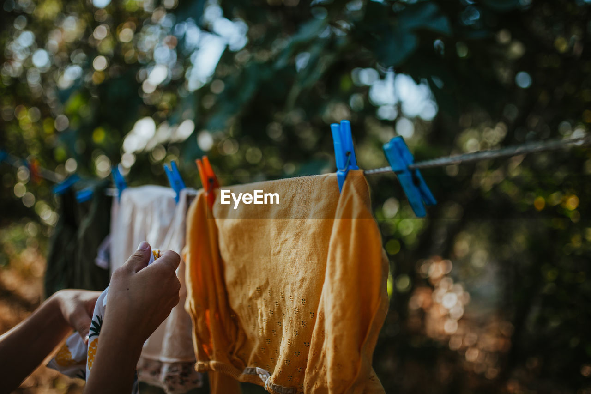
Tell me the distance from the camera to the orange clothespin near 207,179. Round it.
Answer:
Approx. 54 centimeters.
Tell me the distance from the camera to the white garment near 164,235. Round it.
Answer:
Approx. 63 centimeters.
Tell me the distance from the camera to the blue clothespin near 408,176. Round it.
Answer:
Approx. 41 centimeters.
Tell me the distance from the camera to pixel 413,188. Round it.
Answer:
Approx. 42 centimeters.
